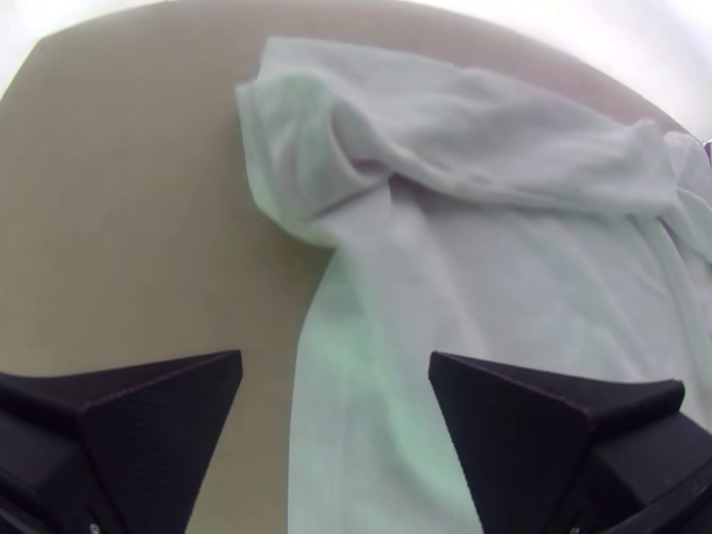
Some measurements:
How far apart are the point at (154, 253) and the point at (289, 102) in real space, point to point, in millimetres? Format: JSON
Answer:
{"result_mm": 98}
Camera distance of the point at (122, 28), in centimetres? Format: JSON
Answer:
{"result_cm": 20}
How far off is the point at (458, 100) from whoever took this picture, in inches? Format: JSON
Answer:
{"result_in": 8}
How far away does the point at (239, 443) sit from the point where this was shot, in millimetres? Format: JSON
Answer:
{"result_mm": 131}
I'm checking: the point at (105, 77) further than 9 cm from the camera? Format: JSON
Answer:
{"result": true}
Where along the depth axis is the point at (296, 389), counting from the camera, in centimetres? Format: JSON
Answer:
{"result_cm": 14}
